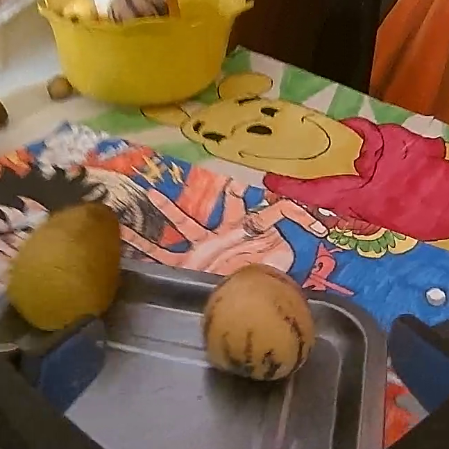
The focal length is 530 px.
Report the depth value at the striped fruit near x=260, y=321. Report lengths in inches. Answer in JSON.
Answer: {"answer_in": 8.5}
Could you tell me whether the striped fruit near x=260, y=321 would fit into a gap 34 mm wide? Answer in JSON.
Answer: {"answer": false}
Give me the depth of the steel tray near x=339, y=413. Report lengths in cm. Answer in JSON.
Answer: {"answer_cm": 21.6}
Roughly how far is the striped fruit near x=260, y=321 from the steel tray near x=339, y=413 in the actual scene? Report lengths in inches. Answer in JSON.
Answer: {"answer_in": 2.2}
